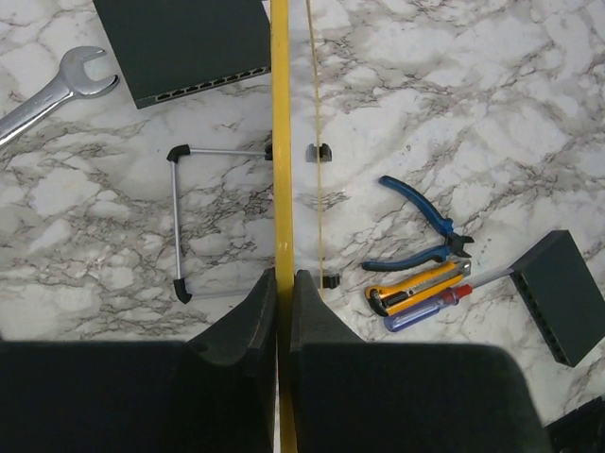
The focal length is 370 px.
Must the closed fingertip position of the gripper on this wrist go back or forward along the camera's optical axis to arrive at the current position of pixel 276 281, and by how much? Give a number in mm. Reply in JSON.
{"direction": "back", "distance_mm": 19}

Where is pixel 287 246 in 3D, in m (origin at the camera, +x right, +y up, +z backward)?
(-0.006, -0.005, -0.129)

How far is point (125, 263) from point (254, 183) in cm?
15.3

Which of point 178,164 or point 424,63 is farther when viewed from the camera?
point 424,63

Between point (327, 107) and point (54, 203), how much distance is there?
30.0 centimetres

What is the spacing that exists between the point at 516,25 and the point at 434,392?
0.642 m

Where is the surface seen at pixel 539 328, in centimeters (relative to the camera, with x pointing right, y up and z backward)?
(32.3, -13.6, -50.7)

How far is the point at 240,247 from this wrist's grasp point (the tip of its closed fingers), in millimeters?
254

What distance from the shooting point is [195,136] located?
0.386 meters

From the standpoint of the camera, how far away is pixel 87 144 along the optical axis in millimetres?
356

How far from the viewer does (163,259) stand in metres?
0.373

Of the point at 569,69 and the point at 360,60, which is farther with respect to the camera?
the point at 569,69

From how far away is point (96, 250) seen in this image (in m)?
0.355

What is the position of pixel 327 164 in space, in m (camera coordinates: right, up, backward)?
(0.025, 0.077, -0.428)

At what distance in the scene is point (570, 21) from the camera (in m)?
0.548

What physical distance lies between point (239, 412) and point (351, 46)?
46.3cm

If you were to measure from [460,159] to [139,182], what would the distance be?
388 millimetres

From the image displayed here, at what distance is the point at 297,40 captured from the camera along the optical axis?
422 millimetres

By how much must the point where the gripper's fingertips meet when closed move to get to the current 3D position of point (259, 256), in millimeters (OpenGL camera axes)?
(-43, -8, -252)

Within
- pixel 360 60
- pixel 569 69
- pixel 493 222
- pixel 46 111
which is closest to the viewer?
pixel 46 111

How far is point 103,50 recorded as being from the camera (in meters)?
0.359

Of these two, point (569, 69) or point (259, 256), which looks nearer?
point (259, 256)

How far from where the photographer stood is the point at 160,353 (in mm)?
34

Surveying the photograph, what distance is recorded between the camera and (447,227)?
44.7cm

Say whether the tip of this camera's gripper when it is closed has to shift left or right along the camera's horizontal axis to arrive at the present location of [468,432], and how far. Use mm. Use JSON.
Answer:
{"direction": "right", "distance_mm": 20}

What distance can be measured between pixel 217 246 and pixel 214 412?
0.346 meters

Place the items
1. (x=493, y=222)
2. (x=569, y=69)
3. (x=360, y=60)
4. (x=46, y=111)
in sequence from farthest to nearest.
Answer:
(x=569, y=69) > (x=493, y=222) > (x=360, y=60) > (x=46, y=111)
